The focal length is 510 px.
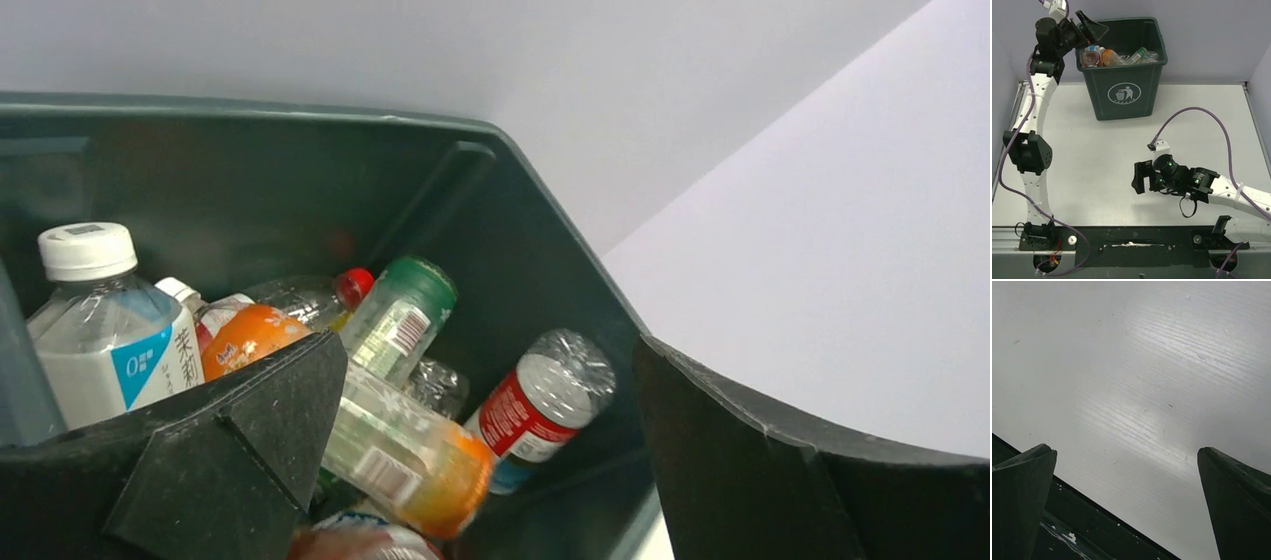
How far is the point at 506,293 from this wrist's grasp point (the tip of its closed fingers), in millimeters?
260

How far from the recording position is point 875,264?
674 millimetres

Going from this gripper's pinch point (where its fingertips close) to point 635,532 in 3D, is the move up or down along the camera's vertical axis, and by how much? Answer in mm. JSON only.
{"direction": "down", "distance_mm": 102}

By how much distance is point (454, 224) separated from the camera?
42.7 cm

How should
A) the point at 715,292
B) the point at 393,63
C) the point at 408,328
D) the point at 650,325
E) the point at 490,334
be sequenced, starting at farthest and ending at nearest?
the point at 650,325 > the point at 715,292 > the point at 490,334 > the point at 408,328 > the point at 393,63

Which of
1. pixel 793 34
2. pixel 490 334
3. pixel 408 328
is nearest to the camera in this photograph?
pixel 408 328

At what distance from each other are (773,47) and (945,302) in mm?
407

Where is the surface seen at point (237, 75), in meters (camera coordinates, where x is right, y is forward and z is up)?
(-0.133, 0.251, 0.106)

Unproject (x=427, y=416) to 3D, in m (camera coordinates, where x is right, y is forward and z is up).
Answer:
(-0.045, 0.310, -0.079)

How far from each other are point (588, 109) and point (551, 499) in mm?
326

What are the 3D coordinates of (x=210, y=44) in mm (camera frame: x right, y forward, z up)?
(-135, 231, 112)

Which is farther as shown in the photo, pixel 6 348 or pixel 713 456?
pixel 6 348

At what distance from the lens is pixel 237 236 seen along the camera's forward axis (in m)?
0.31

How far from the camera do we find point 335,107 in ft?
0.92

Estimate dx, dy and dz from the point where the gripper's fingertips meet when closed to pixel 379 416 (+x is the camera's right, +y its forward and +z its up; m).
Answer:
(-0.066, 0.141, -0.058)

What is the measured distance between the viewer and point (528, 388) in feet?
1.12

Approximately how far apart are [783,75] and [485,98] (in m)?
0.43

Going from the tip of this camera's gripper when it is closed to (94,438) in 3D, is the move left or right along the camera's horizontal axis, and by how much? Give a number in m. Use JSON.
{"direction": "left", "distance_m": 0.053}

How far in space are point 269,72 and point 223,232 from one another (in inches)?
3.98

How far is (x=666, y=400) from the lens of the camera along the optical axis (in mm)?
115

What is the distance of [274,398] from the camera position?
105mm

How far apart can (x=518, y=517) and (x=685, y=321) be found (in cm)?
57.6

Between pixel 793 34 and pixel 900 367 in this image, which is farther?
pixel 900 367

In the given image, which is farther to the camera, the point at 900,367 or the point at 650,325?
the point at 650,325

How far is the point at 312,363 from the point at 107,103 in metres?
0.16

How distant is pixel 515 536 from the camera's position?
1.066ft

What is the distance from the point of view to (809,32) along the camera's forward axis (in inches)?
20.95
